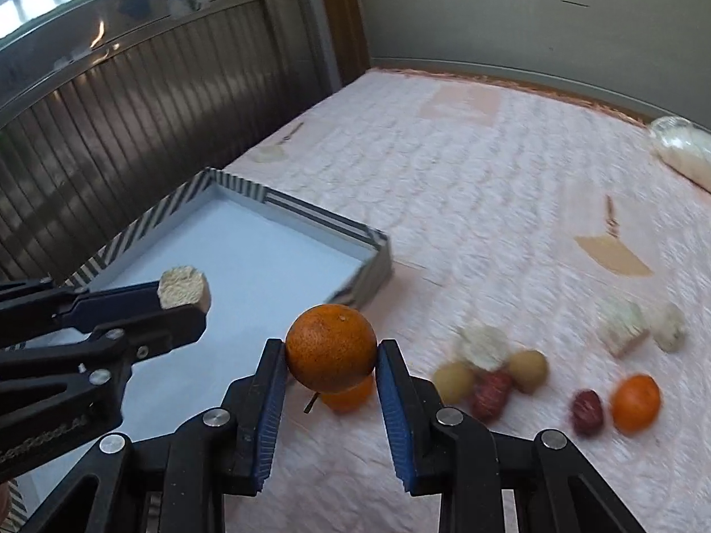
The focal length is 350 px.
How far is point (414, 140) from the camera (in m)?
0.374
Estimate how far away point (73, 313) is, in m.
0.130
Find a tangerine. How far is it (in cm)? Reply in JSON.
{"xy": [348, 403], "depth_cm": 17.7}
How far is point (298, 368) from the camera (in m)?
0.114
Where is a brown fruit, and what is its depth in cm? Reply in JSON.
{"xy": [329, 344], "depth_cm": 11.1}
